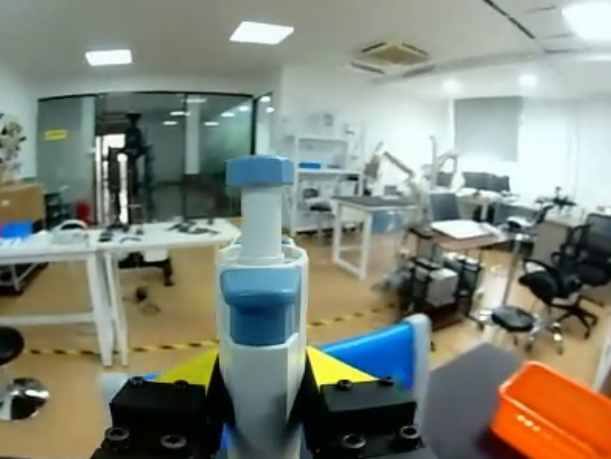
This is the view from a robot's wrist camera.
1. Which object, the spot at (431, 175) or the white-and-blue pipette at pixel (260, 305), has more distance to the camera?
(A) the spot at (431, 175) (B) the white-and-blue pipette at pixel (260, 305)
A
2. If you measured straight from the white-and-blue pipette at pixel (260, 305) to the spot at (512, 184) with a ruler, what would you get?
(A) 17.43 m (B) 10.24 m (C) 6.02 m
C
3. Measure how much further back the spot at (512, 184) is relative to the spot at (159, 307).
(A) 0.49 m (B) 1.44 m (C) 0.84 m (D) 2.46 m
D
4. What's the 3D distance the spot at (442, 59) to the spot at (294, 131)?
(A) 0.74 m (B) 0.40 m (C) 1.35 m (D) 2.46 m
D
